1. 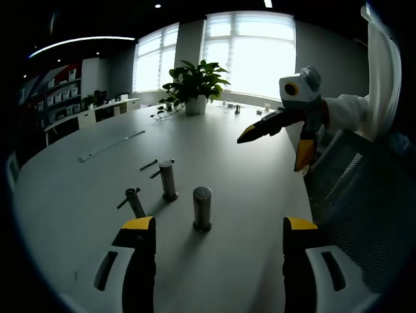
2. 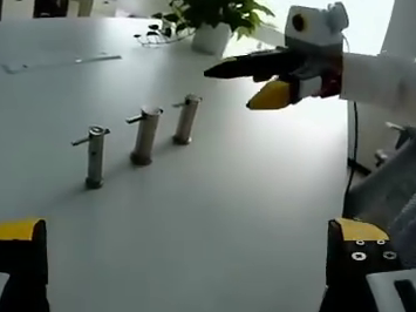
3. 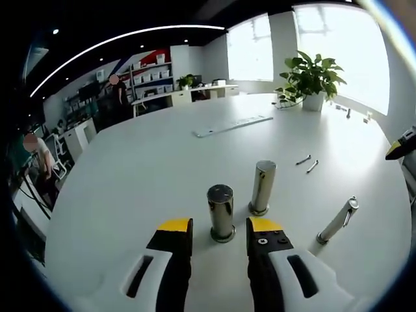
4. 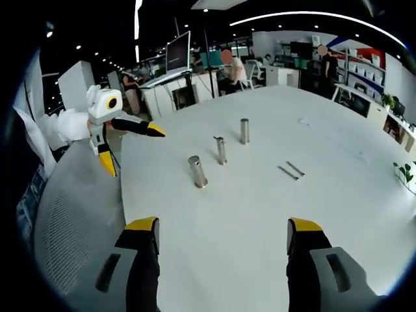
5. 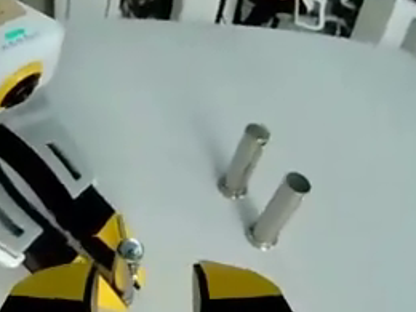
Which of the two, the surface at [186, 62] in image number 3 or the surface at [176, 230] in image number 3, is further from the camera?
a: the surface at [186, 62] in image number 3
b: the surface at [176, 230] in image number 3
a
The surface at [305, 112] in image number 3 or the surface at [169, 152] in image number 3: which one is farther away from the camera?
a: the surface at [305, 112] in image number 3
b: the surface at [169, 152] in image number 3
a
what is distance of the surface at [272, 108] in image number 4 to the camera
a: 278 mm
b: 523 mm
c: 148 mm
b
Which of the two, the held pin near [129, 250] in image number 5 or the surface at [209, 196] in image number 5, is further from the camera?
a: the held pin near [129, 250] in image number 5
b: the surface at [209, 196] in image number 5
b
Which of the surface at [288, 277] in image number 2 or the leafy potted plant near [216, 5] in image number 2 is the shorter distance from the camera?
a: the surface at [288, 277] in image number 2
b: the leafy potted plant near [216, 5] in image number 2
a
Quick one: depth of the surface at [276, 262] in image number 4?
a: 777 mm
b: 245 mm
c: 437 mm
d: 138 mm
d
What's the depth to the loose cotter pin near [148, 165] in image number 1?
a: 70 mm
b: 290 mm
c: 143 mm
b
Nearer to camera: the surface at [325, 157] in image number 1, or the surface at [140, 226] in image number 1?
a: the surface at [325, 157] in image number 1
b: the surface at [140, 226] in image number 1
b
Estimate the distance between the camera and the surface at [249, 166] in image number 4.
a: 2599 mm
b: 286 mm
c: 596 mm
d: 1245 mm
b
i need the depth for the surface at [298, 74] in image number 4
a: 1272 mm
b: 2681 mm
b
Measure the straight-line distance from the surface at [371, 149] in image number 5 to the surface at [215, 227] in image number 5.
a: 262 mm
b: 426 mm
a
